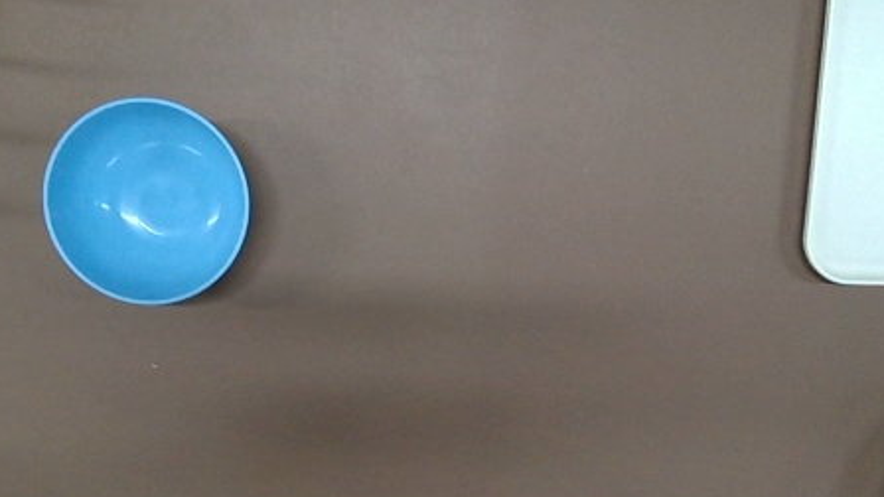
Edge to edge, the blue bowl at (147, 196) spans 13.4 centimetres.
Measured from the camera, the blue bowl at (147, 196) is 53.5 centimetres away.
